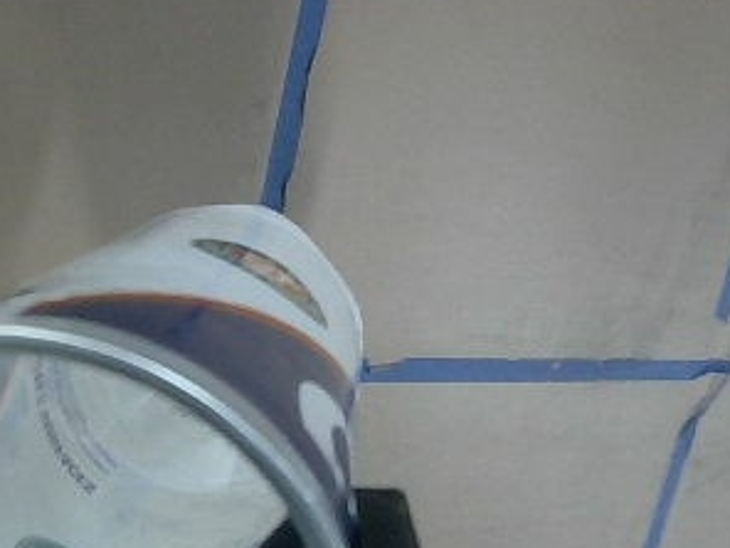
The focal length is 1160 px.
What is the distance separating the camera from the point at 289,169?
1.235 ft

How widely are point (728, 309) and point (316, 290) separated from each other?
1.115 ft

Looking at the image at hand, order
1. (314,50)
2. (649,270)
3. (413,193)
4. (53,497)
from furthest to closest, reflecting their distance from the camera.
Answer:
1. (649,270)
2. (413,193)
3. (314,50)
4. (53,497)

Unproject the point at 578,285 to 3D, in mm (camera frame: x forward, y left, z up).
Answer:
(470, -84, -4)

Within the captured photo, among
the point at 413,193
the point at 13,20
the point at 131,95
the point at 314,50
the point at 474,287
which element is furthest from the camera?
the point at 474,287

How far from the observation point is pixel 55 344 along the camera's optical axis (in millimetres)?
144

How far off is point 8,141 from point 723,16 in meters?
0.287

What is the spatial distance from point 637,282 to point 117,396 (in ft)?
1.025

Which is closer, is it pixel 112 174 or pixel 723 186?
pixel 112 174

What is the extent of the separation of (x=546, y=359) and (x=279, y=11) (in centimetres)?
19.3

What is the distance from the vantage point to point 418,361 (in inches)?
17.17

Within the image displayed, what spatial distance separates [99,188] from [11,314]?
0.632 ft

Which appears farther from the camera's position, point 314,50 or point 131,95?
point 314,50

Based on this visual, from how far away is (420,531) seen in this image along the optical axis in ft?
1.532

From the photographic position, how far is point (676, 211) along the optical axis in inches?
19.24

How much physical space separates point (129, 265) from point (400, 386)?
25.2 cm

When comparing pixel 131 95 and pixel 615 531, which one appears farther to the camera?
pixel 615 531

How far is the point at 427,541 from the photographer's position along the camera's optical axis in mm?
471

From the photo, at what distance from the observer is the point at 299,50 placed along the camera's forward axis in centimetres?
36.4

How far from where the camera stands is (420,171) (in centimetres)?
40.7

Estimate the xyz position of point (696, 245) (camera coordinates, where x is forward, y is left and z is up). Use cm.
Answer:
(50.3, -13.9, 1.2)

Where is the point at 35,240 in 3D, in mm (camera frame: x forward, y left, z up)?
(334, 97, 10)

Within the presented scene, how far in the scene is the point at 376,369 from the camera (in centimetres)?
42.5
